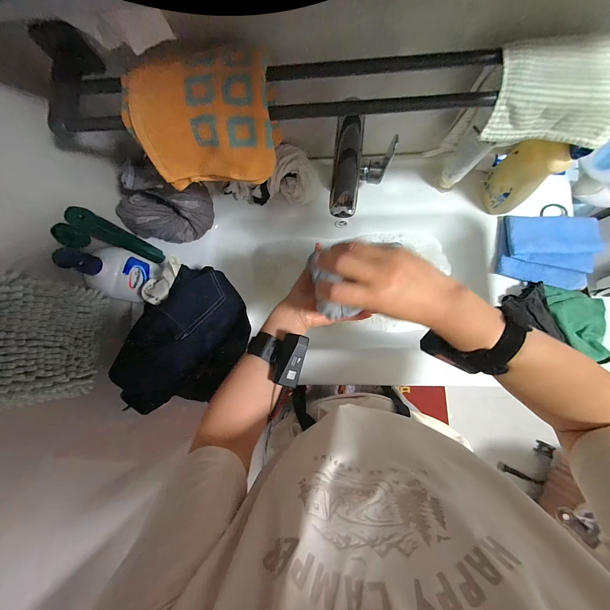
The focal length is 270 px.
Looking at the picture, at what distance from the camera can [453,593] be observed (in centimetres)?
16.5

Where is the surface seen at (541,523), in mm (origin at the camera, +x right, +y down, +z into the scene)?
(175, 162, 198)

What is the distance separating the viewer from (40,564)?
0.361 metres

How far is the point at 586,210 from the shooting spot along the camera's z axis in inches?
26.40

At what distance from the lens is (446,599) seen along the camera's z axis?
0.163m

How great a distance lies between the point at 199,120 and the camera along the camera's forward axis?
305 millimetres

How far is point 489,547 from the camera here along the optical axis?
7.03 inches

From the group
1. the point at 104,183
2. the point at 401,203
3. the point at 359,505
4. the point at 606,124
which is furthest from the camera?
the point at 401,203

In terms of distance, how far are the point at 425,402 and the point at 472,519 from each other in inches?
44.52

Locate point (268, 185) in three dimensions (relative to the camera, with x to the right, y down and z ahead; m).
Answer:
(-0.072, -0.237, 0.529)

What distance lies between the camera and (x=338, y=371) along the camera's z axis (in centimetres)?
61.3

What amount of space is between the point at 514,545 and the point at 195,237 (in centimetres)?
59.9

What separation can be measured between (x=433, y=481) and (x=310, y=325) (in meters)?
0.239

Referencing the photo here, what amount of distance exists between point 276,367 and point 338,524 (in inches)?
7.35

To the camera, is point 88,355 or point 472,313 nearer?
point 472,313

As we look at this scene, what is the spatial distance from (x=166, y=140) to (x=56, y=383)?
1.150 feet

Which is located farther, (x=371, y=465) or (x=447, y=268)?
(x=447, y=268)

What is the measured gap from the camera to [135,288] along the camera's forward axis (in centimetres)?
49.0

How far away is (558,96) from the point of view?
0.292 m

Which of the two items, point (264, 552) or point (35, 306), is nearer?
point (264, 552)

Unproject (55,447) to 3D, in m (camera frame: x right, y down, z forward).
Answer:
(-0.355, 0.203, 0.379)

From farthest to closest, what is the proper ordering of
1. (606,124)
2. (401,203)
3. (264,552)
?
(401,203), (606,124), (264,552)

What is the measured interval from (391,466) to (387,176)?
530mm
